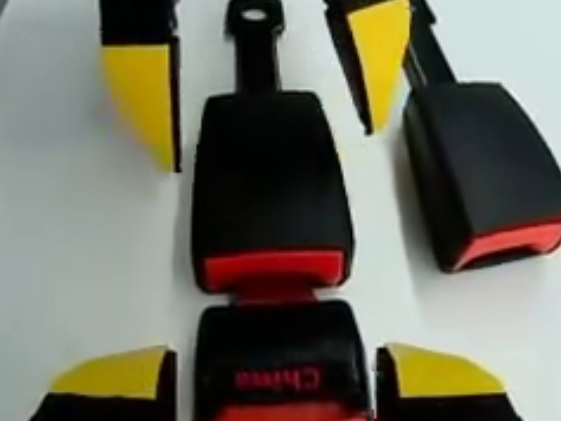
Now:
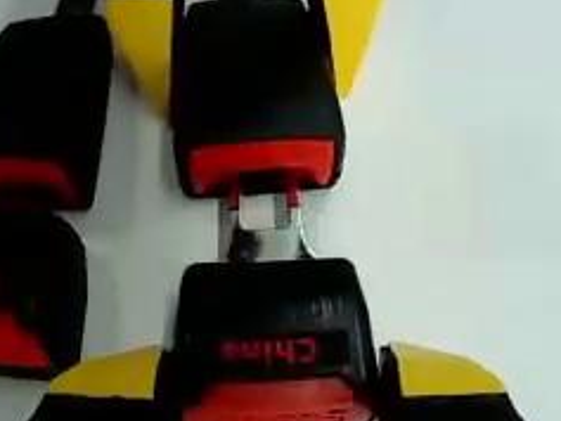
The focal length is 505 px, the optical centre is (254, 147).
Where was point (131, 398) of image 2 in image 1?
on the gripper
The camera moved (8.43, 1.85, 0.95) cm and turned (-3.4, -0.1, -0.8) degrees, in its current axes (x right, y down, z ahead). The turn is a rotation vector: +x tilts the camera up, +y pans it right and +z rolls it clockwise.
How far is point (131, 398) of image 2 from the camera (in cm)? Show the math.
In image 1: it moves with the camera, so can't triangulate
Estimated depth ~ 8.5 cm
